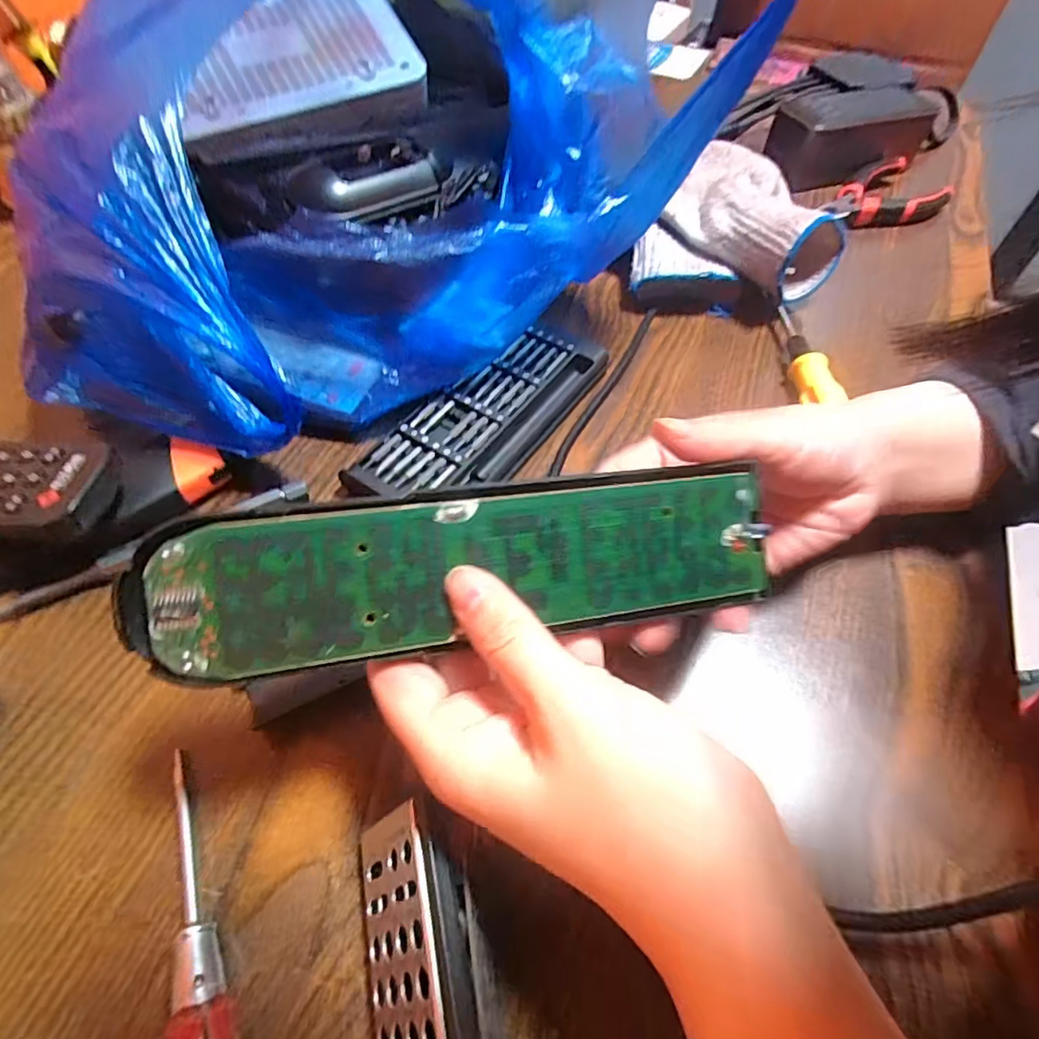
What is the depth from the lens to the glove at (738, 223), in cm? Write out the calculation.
Edge pixels: (634, 244), (845, 244)
True span across the view ≈ 14.0 cm
Apparent span = 845 - 634 = 211 px
Focal length ≈ 590 px
Depth = focal length * true span / apparent span = 590 * 14.0 / 211 = 39.1 cm
